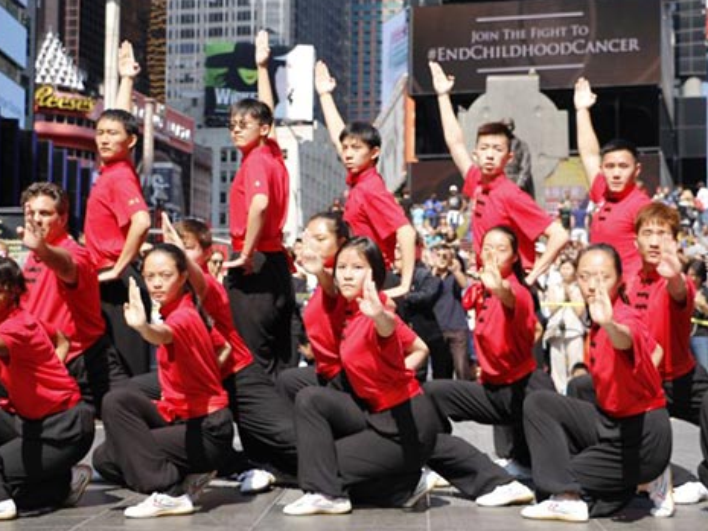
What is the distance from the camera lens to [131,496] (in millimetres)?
7395

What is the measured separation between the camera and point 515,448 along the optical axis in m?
7.67

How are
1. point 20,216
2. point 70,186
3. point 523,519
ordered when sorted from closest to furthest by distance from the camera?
1. point 523,519
2. point 20,216
3. point 70,186

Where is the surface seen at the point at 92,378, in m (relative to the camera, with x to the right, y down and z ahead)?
(-1.51, 0.65, 7.36)

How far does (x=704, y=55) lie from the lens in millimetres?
76185

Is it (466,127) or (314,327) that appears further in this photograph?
(466,127)

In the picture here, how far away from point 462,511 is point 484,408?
69 cm

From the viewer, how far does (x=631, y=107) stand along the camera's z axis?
58258mm

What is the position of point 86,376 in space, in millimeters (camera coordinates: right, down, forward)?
(-1534, 637, 7330)

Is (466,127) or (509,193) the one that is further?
(466,127)

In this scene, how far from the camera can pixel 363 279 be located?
665 cm

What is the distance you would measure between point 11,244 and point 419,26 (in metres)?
48.4

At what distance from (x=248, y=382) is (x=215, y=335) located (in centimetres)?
37

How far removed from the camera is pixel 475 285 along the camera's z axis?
7.54 m

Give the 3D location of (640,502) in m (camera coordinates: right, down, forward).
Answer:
(1.63, 1.35, 7.19)

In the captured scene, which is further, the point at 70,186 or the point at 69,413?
the point at 70,186

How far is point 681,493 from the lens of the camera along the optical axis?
24.2ft

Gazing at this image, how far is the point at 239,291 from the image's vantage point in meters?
7.59

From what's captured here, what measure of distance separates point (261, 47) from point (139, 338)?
230cm

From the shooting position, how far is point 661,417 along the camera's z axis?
669cm

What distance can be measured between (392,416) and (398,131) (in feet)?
240

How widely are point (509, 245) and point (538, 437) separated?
3.72ft

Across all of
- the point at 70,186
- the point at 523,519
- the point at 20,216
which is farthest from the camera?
the point at 70,186
